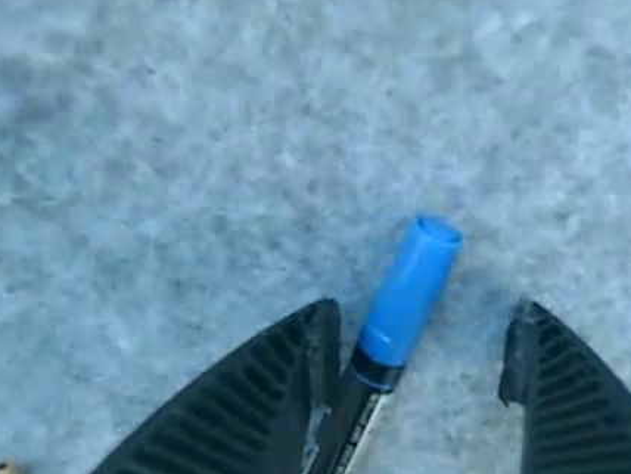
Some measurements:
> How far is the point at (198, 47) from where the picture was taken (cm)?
10.0
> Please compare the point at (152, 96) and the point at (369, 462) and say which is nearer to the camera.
point at (152, 96)
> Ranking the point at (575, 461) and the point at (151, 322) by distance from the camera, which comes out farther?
point at (151, 322)
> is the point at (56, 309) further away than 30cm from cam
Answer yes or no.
no
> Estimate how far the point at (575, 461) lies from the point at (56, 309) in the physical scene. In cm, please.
9.0
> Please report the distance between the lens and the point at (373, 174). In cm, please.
10.7
